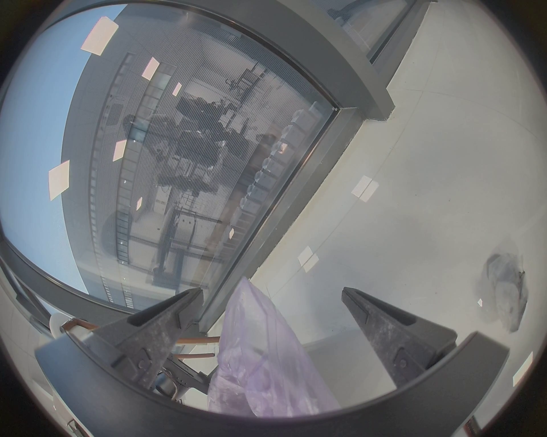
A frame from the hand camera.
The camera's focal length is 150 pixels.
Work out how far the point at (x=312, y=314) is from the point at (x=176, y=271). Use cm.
That's roughly 65.1 cm.
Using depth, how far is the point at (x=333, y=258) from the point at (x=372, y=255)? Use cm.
Roughly 9.8 cm in a straight line.
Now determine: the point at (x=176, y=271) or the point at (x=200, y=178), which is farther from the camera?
Probably the point at (x=176, y=271).
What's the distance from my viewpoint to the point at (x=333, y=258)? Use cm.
It's roughly 34.3 cm from the lens.
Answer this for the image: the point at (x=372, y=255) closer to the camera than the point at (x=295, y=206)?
Yes.
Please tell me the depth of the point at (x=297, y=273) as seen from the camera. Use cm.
About 41.4 cm.
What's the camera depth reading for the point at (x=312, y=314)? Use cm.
Around 32.1 cm.
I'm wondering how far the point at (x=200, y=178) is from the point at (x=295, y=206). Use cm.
It comes to 33.0 cm.
